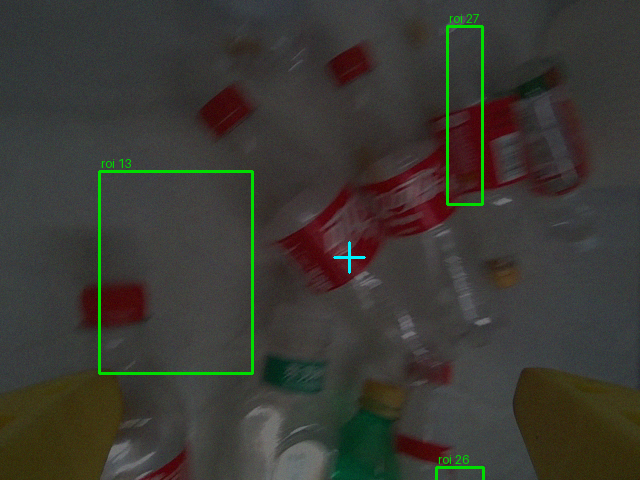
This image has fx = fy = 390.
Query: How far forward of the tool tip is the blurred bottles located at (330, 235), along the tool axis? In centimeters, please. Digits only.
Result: 13.2
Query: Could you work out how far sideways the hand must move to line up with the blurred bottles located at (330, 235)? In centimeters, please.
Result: 0.9 right
